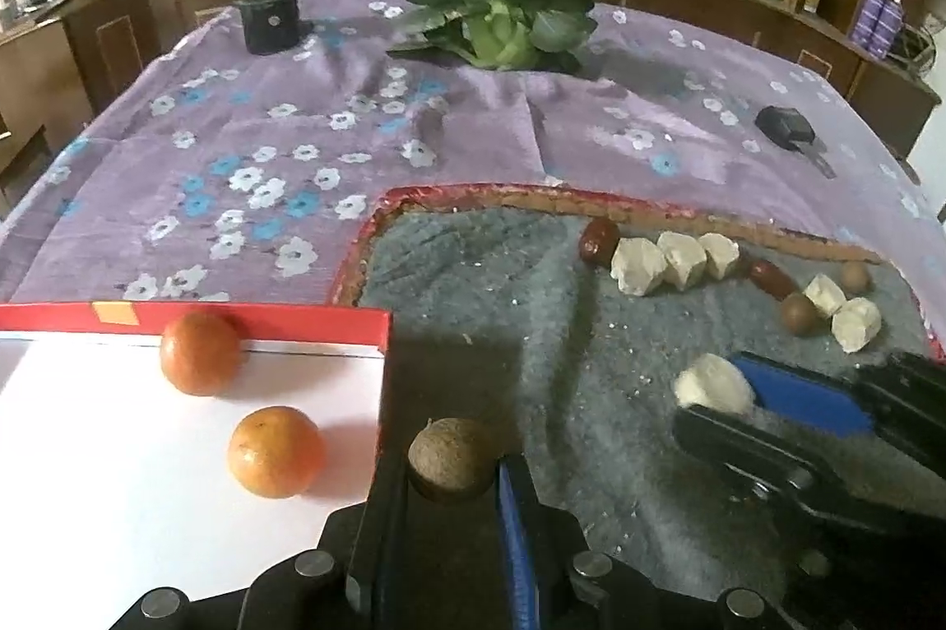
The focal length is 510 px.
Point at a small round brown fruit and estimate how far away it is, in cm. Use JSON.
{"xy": [453, 456], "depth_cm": 11.2}
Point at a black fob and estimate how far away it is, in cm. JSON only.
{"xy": [785, 126], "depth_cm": 35.6}
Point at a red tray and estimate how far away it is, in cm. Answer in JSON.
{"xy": [127, 312], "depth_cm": 19.9}
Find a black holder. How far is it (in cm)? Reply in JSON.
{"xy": [271, 23], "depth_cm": 39.8}
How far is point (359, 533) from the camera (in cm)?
8.7
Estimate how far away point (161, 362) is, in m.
0.178
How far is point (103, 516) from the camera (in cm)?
15.9
